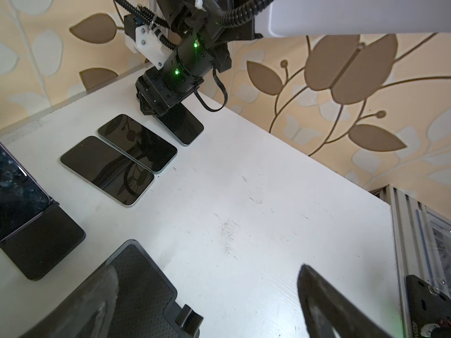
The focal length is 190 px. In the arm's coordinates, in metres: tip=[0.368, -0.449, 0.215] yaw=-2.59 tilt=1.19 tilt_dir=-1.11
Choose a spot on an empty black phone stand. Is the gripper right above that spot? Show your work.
Empty black phone stand: at (140, 293)
Spot straight below the gripper: (183, 306)
Offset right in the picture ~ -0.038 m
Offset up in the picture ~ 0.006 m
Picture right, in the arm's axes = (cos(yaw), sin(yaw)) = (cos(-2.59), sin(-2.59)) = (-0.852, -0.524)
Picture up, in the arm's axes = (-sin(yaw), cos(yaw)) = (0.524, -0.852)
Move = offset right * picture right + offset up * picture up = -0.038 * (-0.852, -0.524) + 0.006 * (0.524, -0.852) = (0.036, 0.015) m
Goal = tip + move = (0.368, -0.449) + (0.036, 0.015) = (0.404, -0.434) m
Distance to move = sqrt(0.036**2 + 0.015**2) = 0.039 m
Lined up (within 0.02 m)? 0.039 >= 0.02, so no
